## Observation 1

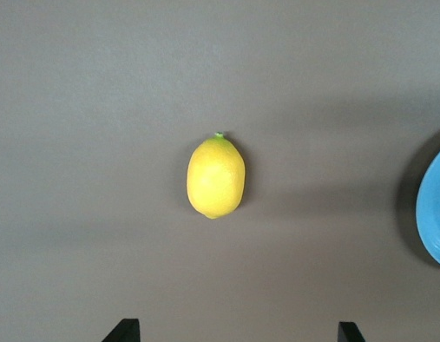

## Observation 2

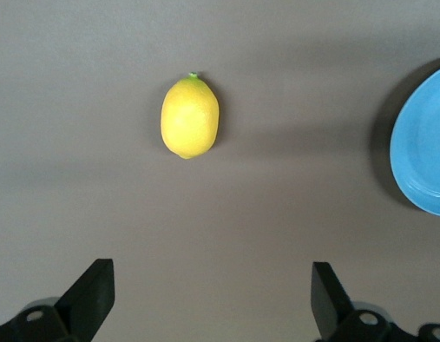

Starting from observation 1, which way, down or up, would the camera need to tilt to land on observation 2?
Down.
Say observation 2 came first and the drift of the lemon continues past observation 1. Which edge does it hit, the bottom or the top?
The bottom.
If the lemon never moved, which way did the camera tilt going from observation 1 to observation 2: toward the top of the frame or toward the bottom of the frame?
Toward the bottom of the frame.
